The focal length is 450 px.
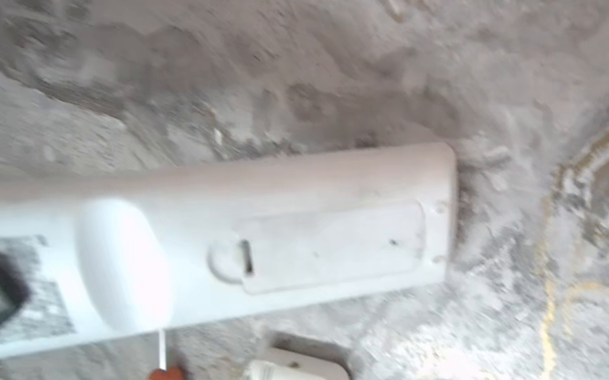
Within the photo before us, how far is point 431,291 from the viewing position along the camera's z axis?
0.176 m

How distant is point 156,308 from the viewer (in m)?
0.148

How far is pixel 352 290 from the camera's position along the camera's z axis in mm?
151

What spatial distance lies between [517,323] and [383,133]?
8.8cm

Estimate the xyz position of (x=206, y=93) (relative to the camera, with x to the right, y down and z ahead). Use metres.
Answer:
(-0.045, -0.044, 0.239)

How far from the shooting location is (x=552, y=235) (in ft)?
0.469

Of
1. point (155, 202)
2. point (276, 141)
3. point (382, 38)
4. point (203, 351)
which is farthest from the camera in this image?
point (203, 351)

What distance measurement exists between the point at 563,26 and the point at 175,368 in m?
0.270

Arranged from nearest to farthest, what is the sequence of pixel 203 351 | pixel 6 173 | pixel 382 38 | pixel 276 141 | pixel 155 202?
pixel 155 202, pixel 382 38, pixel 276 141, pixel 203 351, pixel 6 173

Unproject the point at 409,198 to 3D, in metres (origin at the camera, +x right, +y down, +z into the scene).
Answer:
(0.034, 0.003, 0.141)

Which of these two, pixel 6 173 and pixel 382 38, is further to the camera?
pixel 6 173

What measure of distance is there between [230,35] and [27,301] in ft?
0.437

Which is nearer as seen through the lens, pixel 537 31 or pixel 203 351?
pixel 537 31

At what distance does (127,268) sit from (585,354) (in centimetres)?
15.4

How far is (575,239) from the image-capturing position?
138 mm

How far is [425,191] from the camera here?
0.141 metres

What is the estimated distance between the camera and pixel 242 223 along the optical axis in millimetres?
140

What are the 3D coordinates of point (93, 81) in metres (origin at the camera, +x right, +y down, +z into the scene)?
(-0.116, -0.057, 0.294)

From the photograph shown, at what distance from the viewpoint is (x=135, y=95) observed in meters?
0.274

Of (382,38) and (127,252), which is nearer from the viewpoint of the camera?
(127,252)

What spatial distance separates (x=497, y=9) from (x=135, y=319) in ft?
0.493

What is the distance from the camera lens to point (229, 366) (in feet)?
0.866

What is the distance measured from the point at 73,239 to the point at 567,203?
0.151 metres
